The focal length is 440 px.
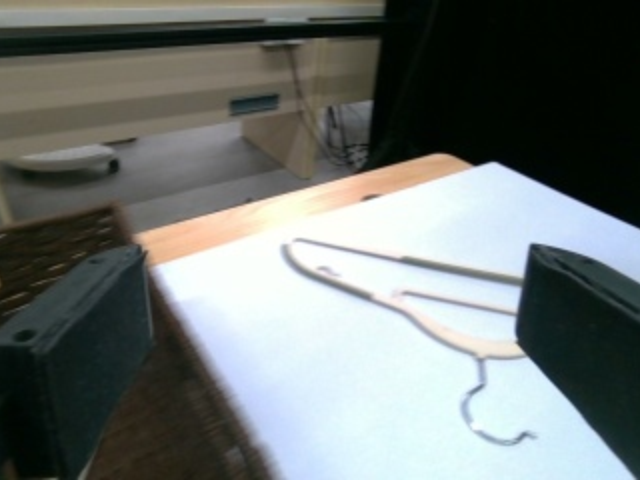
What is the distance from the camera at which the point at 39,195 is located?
164.1 centimetres

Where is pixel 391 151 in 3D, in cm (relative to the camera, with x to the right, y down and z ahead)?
(27.0, -34.3, 169.6)

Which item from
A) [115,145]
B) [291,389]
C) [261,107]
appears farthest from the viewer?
[115,145]

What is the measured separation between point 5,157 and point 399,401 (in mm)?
1370

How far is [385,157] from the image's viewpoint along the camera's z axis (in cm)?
170.8

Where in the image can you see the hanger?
[425, 305]

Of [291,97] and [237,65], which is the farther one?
[291,97]

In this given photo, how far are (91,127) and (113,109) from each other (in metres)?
0.090

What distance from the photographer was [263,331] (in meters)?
0.388

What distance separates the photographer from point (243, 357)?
36.2 cm

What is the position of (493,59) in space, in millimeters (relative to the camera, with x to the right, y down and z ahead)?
(518, -545, 1338)

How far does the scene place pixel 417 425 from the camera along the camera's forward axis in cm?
32.9

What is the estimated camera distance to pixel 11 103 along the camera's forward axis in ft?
3.772

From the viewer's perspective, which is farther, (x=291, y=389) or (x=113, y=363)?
(x=291, y=389)

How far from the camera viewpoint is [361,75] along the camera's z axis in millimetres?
1846

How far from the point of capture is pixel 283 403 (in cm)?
33.0

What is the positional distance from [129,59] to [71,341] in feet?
4.767

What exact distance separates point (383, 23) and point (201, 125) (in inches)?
27.76
